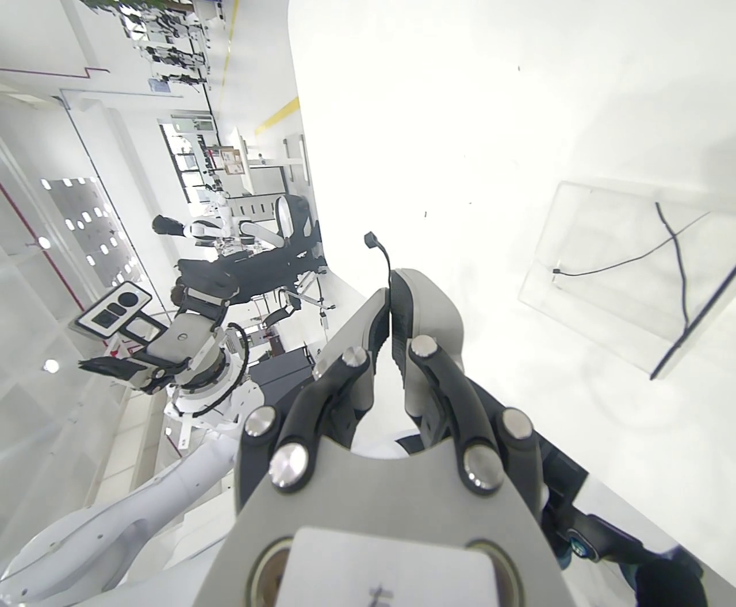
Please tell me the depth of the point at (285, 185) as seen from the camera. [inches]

131.3 in.

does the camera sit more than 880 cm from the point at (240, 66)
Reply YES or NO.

NO.

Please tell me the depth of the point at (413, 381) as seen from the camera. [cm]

8.8 cm.

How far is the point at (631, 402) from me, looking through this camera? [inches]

7.6 in.

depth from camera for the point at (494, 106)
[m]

0.222 m.

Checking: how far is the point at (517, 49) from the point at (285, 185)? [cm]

363.4 cm.

